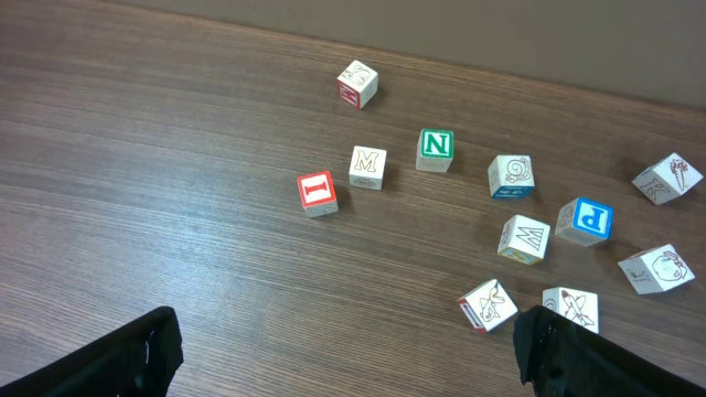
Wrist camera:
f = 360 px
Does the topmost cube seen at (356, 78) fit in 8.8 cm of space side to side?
yep
